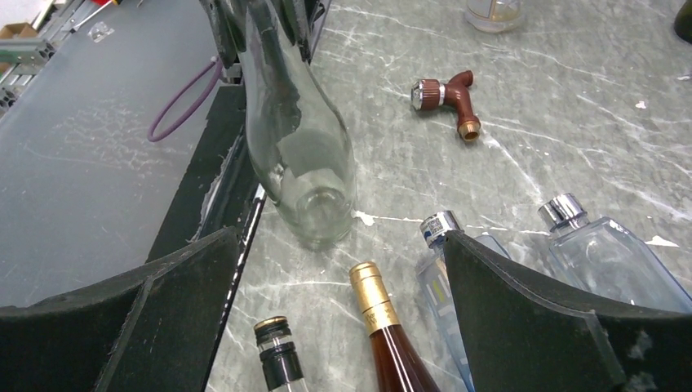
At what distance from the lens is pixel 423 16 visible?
0.56 metres

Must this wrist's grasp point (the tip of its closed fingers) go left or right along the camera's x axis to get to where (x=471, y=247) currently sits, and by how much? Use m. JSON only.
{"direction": "right", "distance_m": 0.045}

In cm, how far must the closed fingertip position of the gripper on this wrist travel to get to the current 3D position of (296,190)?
14.2

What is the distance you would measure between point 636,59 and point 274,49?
0.51 meters

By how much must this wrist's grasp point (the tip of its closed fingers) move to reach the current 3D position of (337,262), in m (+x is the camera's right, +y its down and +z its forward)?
(-0.010, 0.054, 0.230)

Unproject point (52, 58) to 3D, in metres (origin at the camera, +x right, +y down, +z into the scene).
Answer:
(-0.557, -0.252, 0.651)

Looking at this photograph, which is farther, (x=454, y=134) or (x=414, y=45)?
(x=414, y=45)

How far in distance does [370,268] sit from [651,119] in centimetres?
37.7

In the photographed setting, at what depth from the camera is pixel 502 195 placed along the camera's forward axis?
390mm

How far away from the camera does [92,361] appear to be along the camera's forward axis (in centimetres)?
6.7

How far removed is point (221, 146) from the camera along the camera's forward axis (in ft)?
1.57

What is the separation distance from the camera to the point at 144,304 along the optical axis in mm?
84

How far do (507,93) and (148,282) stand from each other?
0.47 m

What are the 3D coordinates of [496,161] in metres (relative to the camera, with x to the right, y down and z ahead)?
(0.168, -0.039, 0.412)

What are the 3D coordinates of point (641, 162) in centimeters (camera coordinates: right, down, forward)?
(31.8, -3.5, 38.5)

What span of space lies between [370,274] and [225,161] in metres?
0.26

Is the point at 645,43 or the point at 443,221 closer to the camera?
the point at 443,221

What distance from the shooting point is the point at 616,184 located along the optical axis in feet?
1.24

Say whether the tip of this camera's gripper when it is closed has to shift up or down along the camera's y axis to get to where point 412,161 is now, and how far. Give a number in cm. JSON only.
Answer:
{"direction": "up", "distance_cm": 5.9}

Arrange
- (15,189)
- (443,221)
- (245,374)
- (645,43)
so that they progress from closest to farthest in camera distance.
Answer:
(443,221)
(245,374)
(645,43)
(15,189)

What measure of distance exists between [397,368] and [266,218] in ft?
0.74

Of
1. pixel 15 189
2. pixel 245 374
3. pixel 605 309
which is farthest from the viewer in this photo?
pixel 15 189

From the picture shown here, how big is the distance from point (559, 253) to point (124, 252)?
0.46 m

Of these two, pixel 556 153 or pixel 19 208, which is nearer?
pixel 556 153

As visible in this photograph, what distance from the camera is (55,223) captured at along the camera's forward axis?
456 mm

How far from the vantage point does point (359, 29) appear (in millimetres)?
564

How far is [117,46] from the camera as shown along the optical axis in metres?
0.64
